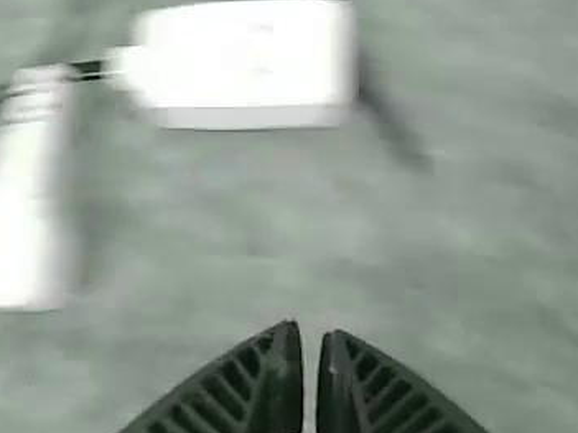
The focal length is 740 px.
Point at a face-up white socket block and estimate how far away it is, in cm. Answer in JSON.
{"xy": [223, 65], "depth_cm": 19.0}
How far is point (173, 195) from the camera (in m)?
0.202
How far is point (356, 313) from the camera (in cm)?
20.0
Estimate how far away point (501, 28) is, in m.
0.226
